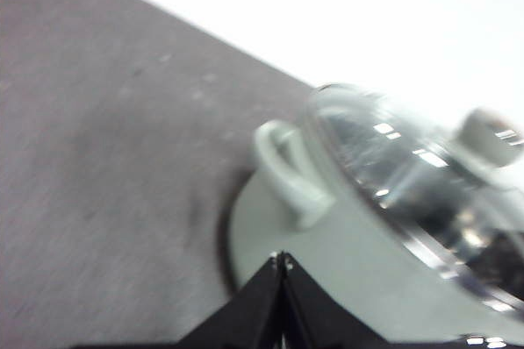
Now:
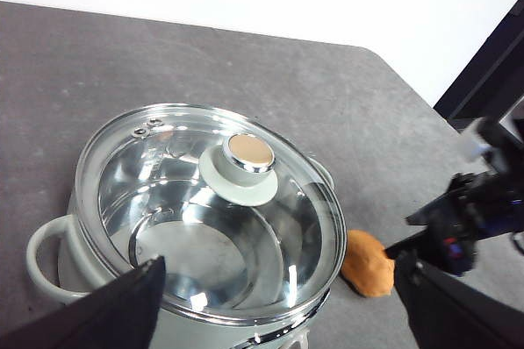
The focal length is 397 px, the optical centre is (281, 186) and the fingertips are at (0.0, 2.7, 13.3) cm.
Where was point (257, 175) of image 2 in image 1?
[509, 148]
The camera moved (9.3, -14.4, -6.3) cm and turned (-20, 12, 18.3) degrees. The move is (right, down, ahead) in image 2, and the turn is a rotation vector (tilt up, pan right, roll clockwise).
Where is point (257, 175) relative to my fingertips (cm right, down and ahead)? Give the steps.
Match in image 1: (509, 148)
Lens distortion: small
Without the rotation = (509, 148) rotated by (20, -12, -18.3) degrees = (385, -53)
Parallax in y = -53 - 175 = -228 px
Pixels from centre = -53 - 186 = -239 px
Depth = (focal length * move down - pixels from centre * move ahead) / parallax = (397 * (-14.4) - (-239) * (-6.3)) / (-228) = (-5716.8 - 1505.7) / (-228) = -7222.5 / (-228) = 31.7 cm
Right of the camera = (x - centre x) * depth / focal length = (257 - 281) * 31.7 / 397 = -1.9 cm
Down from the camera = (y - centre y) * depth / focal length = (175 - 186) * 31.7 / 397 = -0.9 cm
From the fingertips = (right, down, depth) - fingertips = (-1.9, -0.9, 31.7) - (0.0, 2.7, 13.3) = (-1.9, -3.6, 18.4) cm
Would closing now pinch that exact spot? no
